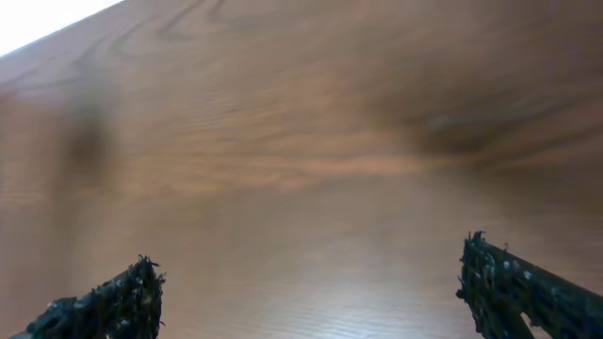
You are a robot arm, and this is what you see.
Is it the surface at x=305, y=214 or the surface at x=275, y=28 that's farther from the camera?
=> surface at x=275, y=28
Estimate the distance between the camera and the surface at x=50, y=37. Use cm. Number only.
=> 60.8
From this vantage point, how far off is the surface at x=125, y=160 in cm? Number only.
=> 42.1
What's the z-distance of the surface at x=301, y=284 from the camera in cm? Number only.
=> 27.7
Range to the surface at x=581, y=217 in cm? Number only.
=> 20.7
What's the as-the-crow-flies distance from the surface at x=275, y=28 to the surface at x=125, y=160 in cm? Number only.
=> 26.9
